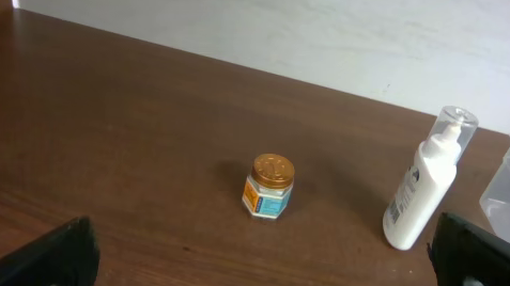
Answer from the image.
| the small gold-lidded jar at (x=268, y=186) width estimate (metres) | 0.039 |
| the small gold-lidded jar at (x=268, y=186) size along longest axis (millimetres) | 60 |
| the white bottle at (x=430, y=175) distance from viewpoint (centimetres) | 28.1 |
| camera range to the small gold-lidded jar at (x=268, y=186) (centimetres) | 30.2 |
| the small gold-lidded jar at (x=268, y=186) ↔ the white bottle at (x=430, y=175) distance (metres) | 0.133 |
